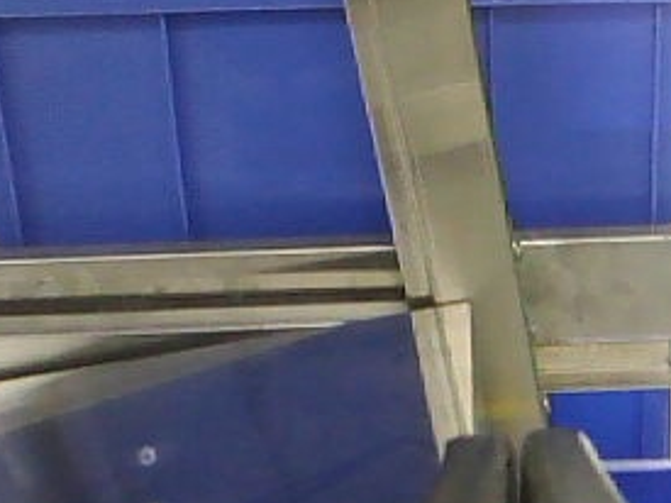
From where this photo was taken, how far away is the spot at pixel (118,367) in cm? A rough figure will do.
Roughly 68 cm.
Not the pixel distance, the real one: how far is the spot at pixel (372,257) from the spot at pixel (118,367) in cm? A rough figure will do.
Roughly 15 cm.
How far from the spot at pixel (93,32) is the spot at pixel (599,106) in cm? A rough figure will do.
Roughly 30 cm.
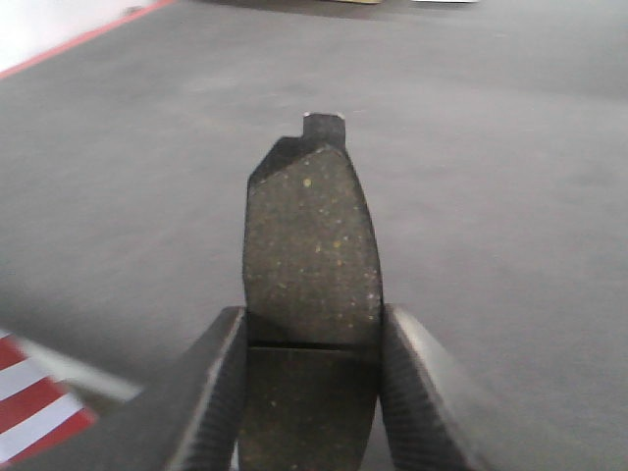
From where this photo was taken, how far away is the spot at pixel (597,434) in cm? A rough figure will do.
Roughly 32 cm.
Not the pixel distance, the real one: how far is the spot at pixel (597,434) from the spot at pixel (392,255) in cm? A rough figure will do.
Roughly 21 cm.
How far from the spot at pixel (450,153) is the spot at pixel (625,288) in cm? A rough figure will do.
Roughly 26 cm.
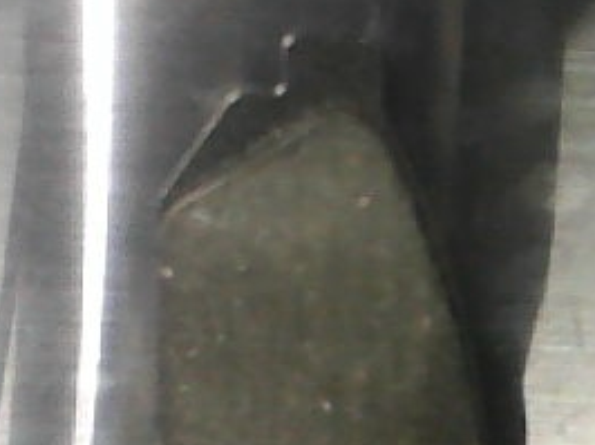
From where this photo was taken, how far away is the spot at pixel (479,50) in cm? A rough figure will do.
Roughly 12 cm.
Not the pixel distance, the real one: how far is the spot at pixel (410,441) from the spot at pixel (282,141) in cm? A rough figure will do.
Roughly 3 cm.
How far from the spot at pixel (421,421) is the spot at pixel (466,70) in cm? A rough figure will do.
Roughly 4 cm.
